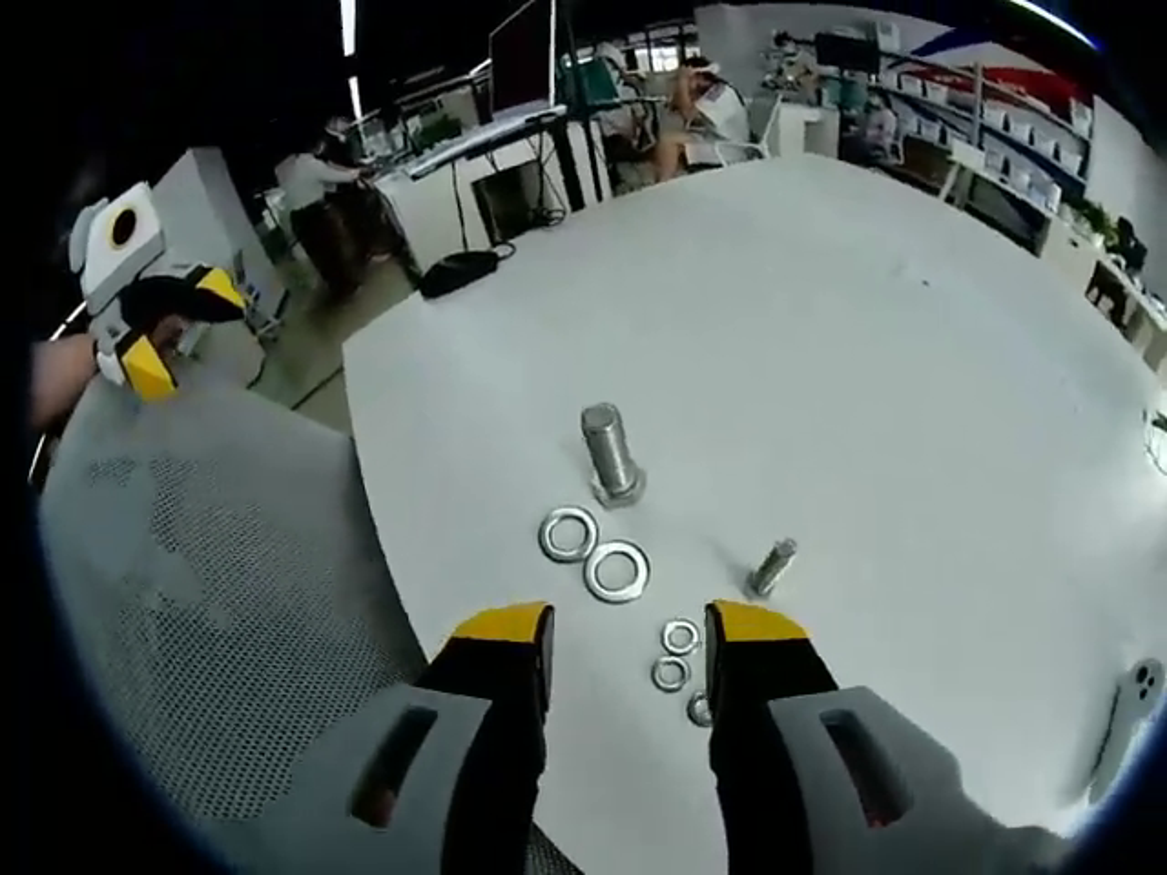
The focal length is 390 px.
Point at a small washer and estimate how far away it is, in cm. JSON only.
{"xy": [557, 555], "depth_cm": 21.0}
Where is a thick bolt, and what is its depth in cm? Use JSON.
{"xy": [617, 483], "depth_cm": 21.3}
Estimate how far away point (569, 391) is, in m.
0.29
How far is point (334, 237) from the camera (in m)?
2.38
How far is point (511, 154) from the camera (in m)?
1.62
